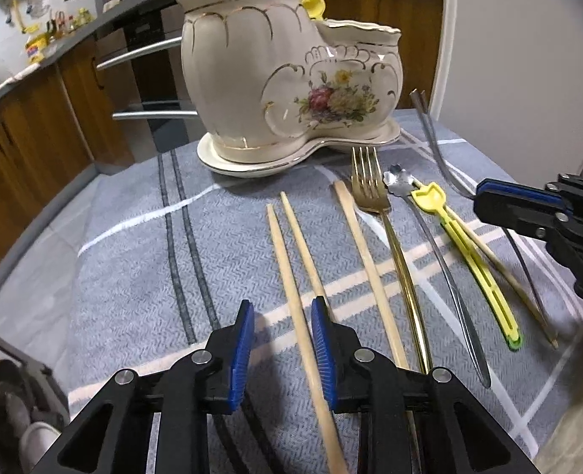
> Which of the surface at (128, 175) and the surface at (317, 35) is at the front, depth-wise? Answer in a sentence.
Comparing how far the surface at (128, 175) and the surface at (317, 35) are from the camera, the nearer is the surface at (317, 35).
> Next: the surface at (352, 97) or the surface at (93, 130), which is closer to the camera? Answer in a sentence.
Measured from the camera, the closer of the surface at (352, 97) and the surface at (93, 130) is the surface at (352, 97).
> Need depth of the surface at (91, 263) from the camera. I need it in centimetres. Answer in a sentence.
In camera coordinates, the surface at (91, 263) has a depth of 14.9cm.
> I wonder if the surface at (160, 263) is further away from the camera than the surface at (351, 188).
no
> How far off is the surface at (160, 263) from the surface at (351, 188)? I need it in centimetres. Answer in a sentence.
A string stretched from the surface at (351, 188) to the surface at (160, 263) would measure 14.6cm.
> What distance separates the surface at (93, 130) from the surface at (128, 175)? I need it in centimetres. Answer in a sentence.
The 3D distance between the surface at (93, 130) and the surface at (128, 175) comes to 113.2cm.
